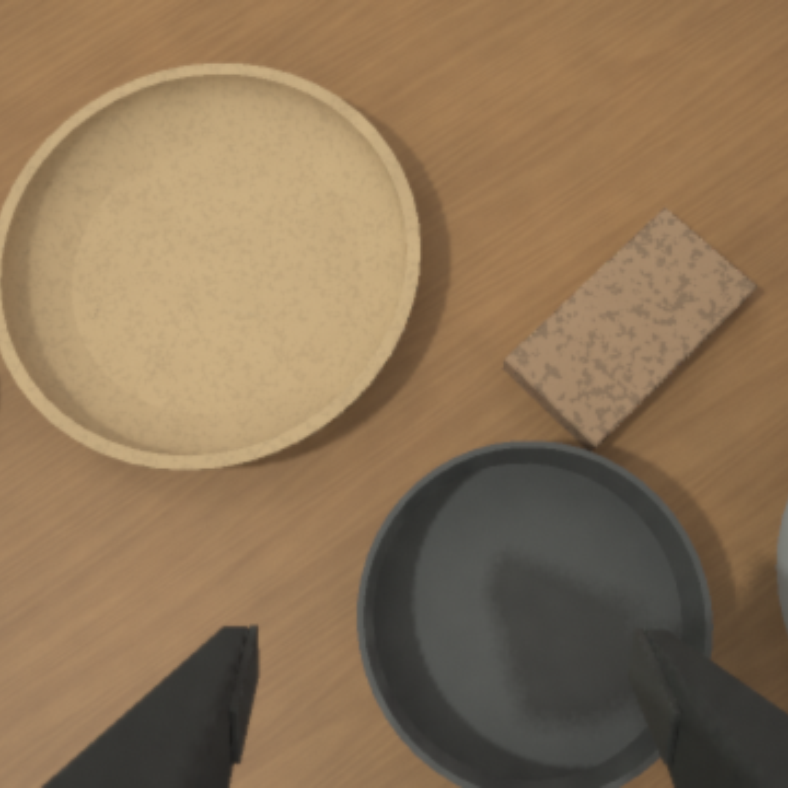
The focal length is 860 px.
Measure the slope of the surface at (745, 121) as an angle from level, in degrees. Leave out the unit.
0
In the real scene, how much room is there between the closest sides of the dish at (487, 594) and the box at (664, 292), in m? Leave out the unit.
0.006
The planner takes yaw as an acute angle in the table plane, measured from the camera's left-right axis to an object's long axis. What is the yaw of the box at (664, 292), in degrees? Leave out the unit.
43
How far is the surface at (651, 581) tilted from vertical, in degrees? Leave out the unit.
90
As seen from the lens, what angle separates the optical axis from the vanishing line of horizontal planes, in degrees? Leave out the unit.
75
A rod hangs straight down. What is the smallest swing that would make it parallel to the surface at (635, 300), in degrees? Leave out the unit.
90
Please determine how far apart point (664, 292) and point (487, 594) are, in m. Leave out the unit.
0.115
